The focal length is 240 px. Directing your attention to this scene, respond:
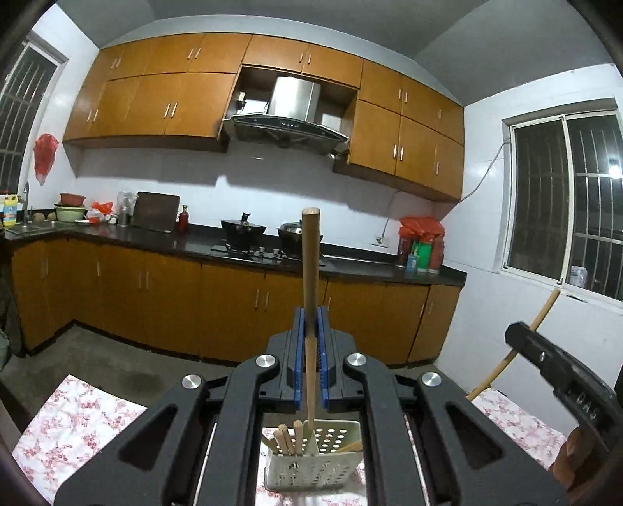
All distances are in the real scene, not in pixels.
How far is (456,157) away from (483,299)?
1252mm

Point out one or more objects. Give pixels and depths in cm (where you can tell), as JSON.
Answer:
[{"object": "holder", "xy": [312, 463]}, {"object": "chopstick", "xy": [310, 265], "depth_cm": 9.5}]

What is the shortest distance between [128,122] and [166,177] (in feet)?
1.969

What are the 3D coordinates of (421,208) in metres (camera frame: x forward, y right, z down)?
(2.153, 1.088, -0.436)

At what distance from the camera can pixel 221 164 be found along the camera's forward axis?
68.75 inches

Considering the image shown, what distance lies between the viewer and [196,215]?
69.09 inches

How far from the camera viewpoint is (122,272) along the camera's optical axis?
3.872 ft

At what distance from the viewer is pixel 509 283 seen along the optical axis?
4.075ft

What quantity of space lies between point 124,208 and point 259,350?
1.553m

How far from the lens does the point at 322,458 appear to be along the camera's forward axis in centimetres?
21.8

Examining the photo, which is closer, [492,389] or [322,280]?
[492,389]

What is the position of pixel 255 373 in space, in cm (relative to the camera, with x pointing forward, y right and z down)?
(7.2, -1.9, 4.0)

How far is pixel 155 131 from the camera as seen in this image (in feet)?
4.147

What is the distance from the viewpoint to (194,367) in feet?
4.341

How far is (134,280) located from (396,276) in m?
1.758

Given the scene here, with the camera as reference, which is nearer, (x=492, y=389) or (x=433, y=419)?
(x=433, y=419)

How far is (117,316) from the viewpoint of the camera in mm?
1206

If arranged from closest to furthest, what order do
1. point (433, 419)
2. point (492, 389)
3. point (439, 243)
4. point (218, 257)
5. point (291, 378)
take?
point (433, 419) < point (291, 378) < point (492, 389) < point (218, 257) < point (439, 243)
